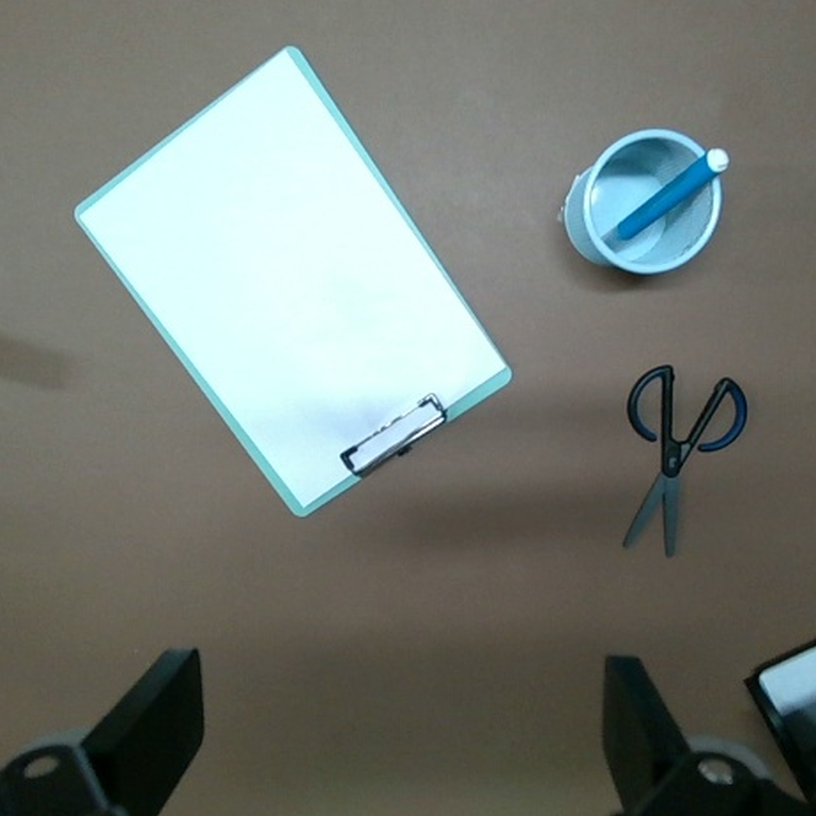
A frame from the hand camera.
Grasp planning: width of the clipboard in cm?
Answer:
To fit around the clipboard, the fingers should spread 22.0 centimetres.
What distance separates the scissors from the camera in cm?
Answer:
In this image, the depth of the scissors is roughly 57.0 centimetres.
Please report the distance between the lens and the blue marker. Report lengths in cm.
Answer:
The blue marker is at a depth of 46.0 centimetres.
how long is the clipboard
Report lengths in cm.
Answer:
Taking its longest dimension, the clipboard measures about 30.7 centimetres.
